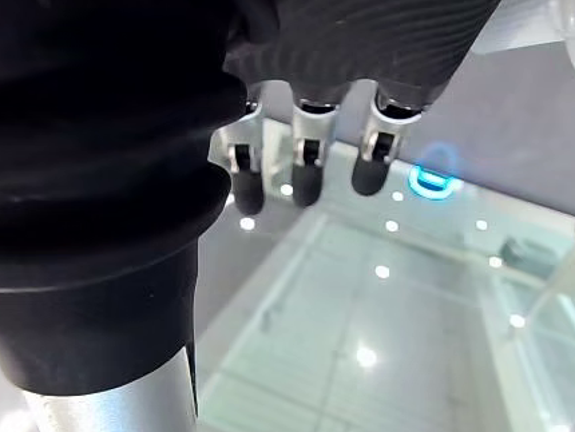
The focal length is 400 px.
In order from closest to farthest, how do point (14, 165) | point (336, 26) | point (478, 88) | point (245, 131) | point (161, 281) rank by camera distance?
point (14, 165), point (161, 281), point (336, 26), point (245, 131), point (478, 88)

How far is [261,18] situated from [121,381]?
64 mm

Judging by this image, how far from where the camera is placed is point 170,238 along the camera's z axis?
0.065m

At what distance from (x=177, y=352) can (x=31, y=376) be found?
23 millimetres

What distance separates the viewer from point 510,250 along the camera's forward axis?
48.9 centimetres

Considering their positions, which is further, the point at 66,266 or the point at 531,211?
the point at 531,211

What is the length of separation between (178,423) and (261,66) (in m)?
0.082

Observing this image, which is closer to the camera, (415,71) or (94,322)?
(94,322)

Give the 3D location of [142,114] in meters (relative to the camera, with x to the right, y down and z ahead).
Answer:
(-0.017, -0.012, 0.049)

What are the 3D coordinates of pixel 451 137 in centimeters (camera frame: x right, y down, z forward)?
(19.2, -9.2, 48.3)

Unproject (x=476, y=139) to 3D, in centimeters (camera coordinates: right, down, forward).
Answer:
(22.0, -8.8, 47.7)

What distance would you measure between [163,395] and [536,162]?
509 mm

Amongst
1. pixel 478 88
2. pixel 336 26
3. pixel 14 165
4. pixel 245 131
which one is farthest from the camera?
pixel 478 88

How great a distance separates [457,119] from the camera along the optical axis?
0.476 m

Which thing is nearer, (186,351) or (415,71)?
(186,351)

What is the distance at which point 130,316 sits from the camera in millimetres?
64

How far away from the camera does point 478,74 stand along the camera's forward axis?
0.456m

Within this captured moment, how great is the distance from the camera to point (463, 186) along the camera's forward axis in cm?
48.7

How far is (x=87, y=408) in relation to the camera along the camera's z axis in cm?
6.6

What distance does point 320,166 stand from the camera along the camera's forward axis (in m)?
0.188

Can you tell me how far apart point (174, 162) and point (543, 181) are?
0.519m

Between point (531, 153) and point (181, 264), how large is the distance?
19.70 inches

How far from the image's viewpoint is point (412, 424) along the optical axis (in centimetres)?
56.4
